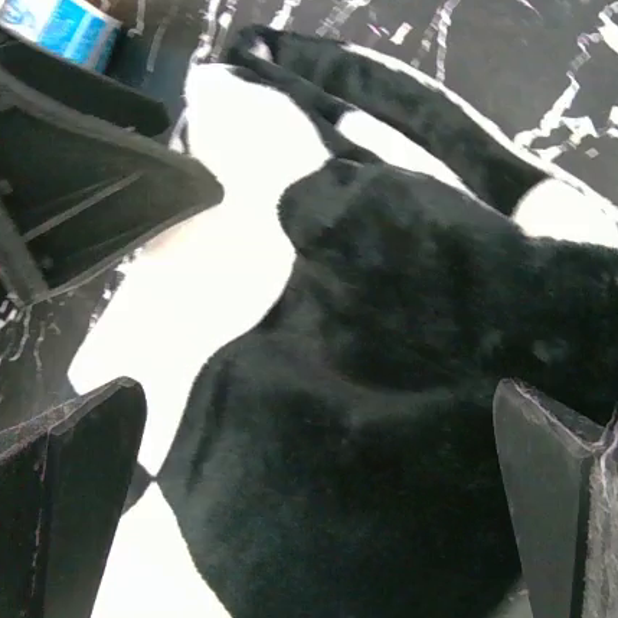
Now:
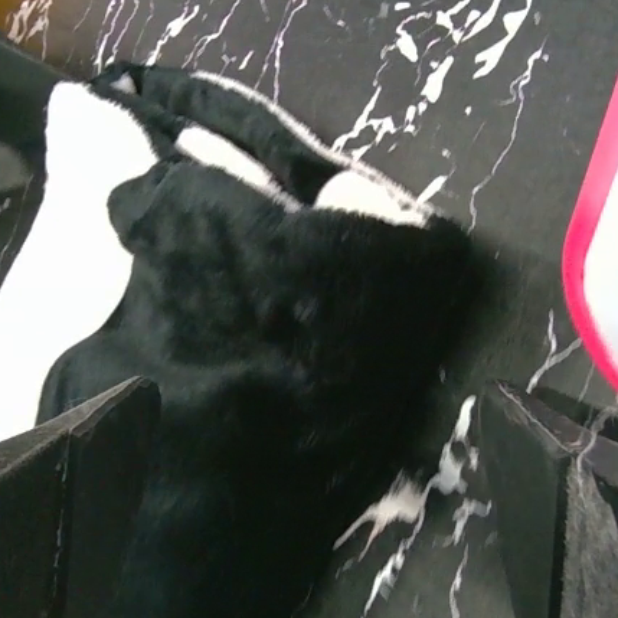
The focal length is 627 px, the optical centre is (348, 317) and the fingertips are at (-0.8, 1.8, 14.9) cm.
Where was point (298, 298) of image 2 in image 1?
[541, 336]
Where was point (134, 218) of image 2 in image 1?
[323, 224]
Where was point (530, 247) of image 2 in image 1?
out of view
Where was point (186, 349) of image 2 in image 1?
[376, 367]
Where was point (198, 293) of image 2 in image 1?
[403, 313]
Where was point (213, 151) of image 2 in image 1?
[393, 147]
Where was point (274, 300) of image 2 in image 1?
[508, 334]
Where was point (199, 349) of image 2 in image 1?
[392, 369]
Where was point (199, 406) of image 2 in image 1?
[398, 432]
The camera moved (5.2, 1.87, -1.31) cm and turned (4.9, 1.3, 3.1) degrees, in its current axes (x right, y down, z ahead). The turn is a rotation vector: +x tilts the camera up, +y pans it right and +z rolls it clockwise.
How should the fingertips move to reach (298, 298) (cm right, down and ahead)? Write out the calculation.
Same point in image 1: (541, 336)
Lens distortion: small
Without the rotation = (541, 336) rotated by (-4.9, -1.3, -3.1) degrees = (529, 380)
Shift in x = 529 - 298 = 231 px
Pixels from centre = 529 - 348 = 181 px
Depth = (focal length * move right - pixels from centre * move ahead) / shift = (627 * 5.2 - 181 * (-1.31)) / 231 = (3260.4 - (-237.11)) / 231 = 3497.51 / 231 = 15.1 cm
Right of the camera = (x - centre x) * depth / focal length = (298 - 348) * 15.1 / 627 = -1.2 cm
Down from the camera = (y - centre y) * depth / focal length = (298 - 317) * 15.1 / 627 = -0.5 cm
Offset = (right, down, depth) - fingertips = (-1.2, -0.5, 15.1) - (-0.8, 1.8, 14.9) = (-0.4, -2.3, 0.2) cm
Would the fingertips close on that exact spot? no
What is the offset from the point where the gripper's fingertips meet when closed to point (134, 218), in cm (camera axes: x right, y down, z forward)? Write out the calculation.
Same point in image 1: (323, 224)
Lens distortion: small
Without the rotation = (323, 224) rotated by (-4.9, -1.3, -3.1) degrees = (306, 280)
Shift in x = 306 - 134 = 172 px
Pixels from centre = 306 - 348 = -42 px
Depth = (focal length * move right - pixels from centre * move ahead) / shift = (627 * 5.2 - (-42) * (-1.31)) / 172 = (3260.4 - 55.02) / 172 = 3205.38 / 172 = 18.6 cm
Right of the camera = (x - centre x) * depth / focal length = (134 - 348) * 18.6 / 627 = -6.3 cm
Down from the camera = (y - centre y) * depth / focal length = (218 - 317) * 18.6 / 627 = -2.9 cm
Offset = (right, down, depth) - fingertips = (-6.3, -2.9, 18.6) - (-0.8, 1.8, 14.9) = (-5.5, -4.7, 3.7) cm
Would the fingertips close on that exact spot? no
